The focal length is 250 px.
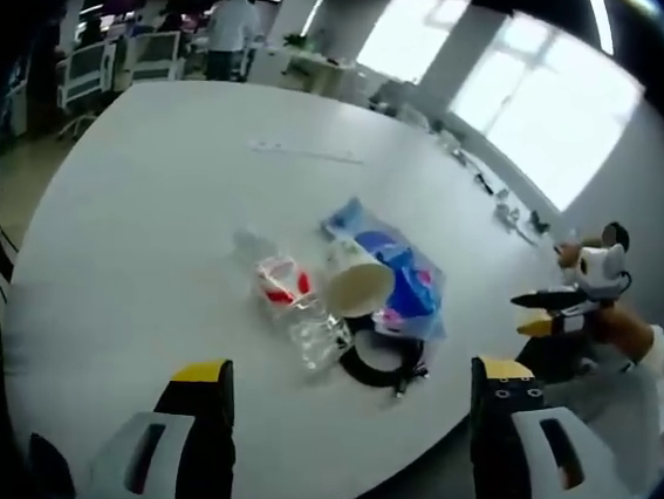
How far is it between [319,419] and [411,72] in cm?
370.8

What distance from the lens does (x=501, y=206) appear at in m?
0.852

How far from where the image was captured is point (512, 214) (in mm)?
906

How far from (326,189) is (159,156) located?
331 mm

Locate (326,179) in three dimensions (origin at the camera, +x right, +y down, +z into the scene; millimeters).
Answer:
(-12, -139, 484)

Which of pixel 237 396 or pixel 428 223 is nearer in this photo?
pixel 237 396

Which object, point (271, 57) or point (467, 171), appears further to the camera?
point (271, 57)

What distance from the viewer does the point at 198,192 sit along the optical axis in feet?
1.101

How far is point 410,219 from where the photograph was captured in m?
0.507

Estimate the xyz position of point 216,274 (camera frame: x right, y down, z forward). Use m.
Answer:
(-0.134, 0.028, 0.264)

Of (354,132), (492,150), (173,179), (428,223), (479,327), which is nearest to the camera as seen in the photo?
(173,179)

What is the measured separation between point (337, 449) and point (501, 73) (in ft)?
10.127

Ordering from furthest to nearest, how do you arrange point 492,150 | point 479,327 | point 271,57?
point 271,57, point 492,150, point 479,327

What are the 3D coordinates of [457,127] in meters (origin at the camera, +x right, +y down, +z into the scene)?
(1.343, -1.350, 2.226)

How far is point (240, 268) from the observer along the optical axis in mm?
283

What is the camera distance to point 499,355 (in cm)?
34.2

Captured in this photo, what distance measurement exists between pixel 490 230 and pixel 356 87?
9.000 feet

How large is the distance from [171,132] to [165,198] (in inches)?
9.16

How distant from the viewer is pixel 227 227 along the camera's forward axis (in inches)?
12.42

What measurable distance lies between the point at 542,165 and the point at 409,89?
150.8cm

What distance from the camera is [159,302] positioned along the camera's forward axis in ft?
0.702

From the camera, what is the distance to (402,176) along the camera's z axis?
655 millimetres

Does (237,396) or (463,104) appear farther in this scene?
(463,104)
